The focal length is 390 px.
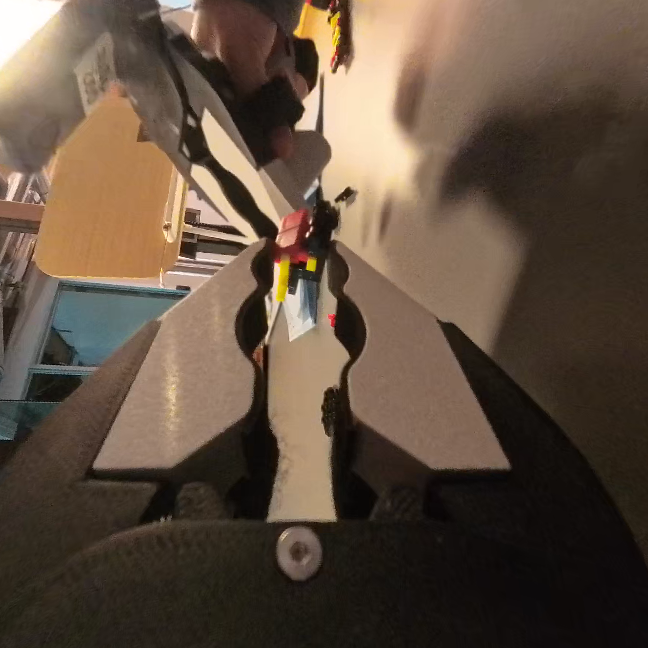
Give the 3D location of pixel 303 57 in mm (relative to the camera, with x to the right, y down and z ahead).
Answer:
(-13, -171, 235)

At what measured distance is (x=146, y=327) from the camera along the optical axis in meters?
0.092

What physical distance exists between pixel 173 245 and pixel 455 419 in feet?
1.993

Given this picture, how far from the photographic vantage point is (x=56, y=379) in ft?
14.459

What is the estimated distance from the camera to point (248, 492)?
36.4 centimetres

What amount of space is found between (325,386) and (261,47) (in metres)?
0.221

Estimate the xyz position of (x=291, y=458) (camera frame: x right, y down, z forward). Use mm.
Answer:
(-32, 121, 377)

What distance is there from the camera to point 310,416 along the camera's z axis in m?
0.330

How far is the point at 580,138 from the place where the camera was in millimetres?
102

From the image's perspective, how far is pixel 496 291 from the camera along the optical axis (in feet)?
0.423

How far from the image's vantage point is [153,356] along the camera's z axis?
0.084 m

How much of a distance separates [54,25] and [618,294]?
24.7 cm

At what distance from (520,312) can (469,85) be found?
0.307 ft

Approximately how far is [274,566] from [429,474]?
2.8 centimetres

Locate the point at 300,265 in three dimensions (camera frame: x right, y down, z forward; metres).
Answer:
(-0.009, -0.023, 0.150)

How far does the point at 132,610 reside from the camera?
0.156 feet

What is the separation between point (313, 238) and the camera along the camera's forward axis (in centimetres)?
13.1
